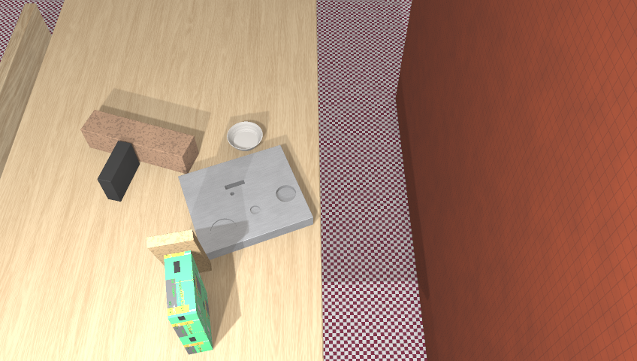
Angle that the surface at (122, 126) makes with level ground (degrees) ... 0
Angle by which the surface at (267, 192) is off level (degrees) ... 0
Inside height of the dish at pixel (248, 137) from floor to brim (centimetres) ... 2.0
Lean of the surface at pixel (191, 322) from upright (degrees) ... 0
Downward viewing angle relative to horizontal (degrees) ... 56
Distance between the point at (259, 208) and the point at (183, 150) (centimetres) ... 19.6
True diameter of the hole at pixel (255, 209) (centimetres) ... 2.0
